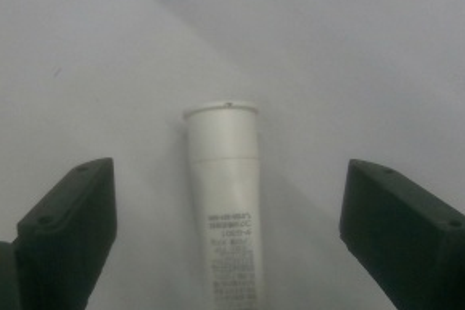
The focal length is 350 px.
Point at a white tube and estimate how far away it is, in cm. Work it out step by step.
Pixel: (226, 220)
Edge pixels: (200, 226), (261, 224)
Size in pixels = √((261 - 200)² + (226 - 224)²) = 61 px
Real size ≈ 1.9 cm
Distance = focal length · real size / size in pixels = 350 · 1.9 / 61 = 10.9 cm
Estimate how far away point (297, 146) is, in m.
0.136
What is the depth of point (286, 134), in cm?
13.7
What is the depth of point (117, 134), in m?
0.139
